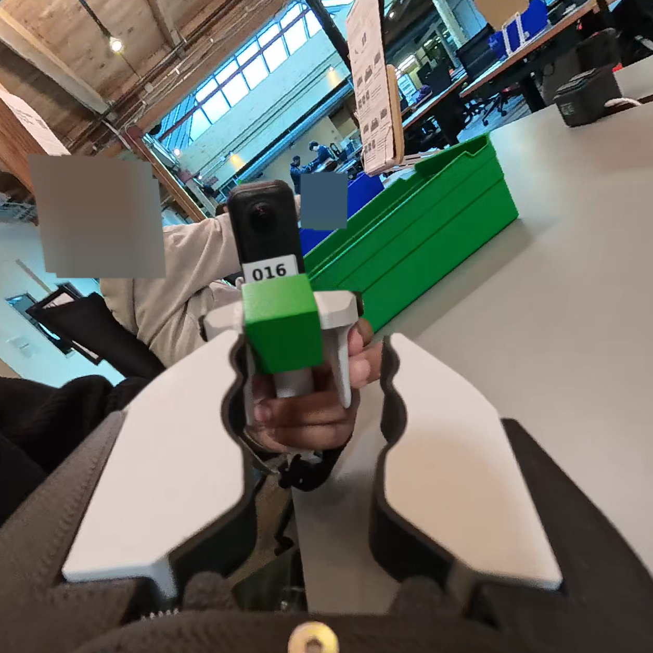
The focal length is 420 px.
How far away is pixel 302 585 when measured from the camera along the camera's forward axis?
338mm

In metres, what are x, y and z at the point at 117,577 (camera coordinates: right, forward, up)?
(-0.031, 0.058, -0.037)

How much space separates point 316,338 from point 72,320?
48.69 inches

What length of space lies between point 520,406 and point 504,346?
72 millimetres

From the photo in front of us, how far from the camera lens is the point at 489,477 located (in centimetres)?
7.8

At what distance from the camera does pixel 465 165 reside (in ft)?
1.553

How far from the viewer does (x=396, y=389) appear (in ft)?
0.334

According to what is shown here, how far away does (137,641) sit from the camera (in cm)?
4.7

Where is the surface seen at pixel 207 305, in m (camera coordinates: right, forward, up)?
(-0.298, 1.054, 0.045)

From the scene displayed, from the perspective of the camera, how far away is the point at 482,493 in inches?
2.92

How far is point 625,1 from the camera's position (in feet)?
6.334

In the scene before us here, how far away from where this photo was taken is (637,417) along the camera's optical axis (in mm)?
204

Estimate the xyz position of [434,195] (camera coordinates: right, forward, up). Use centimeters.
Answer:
(11.8, 47.6, 14.0)

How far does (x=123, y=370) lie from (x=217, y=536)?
1.265 metres

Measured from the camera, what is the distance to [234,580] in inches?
54.49
